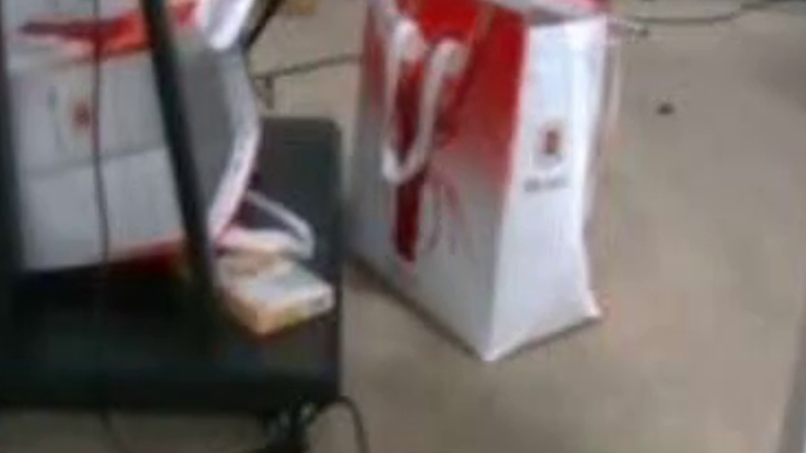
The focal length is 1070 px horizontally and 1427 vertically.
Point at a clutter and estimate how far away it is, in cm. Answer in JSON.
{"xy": [490, 62], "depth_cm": 111.1}
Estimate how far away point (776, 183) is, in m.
1.67
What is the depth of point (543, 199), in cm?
116.1
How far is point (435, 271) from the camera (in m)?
1.24
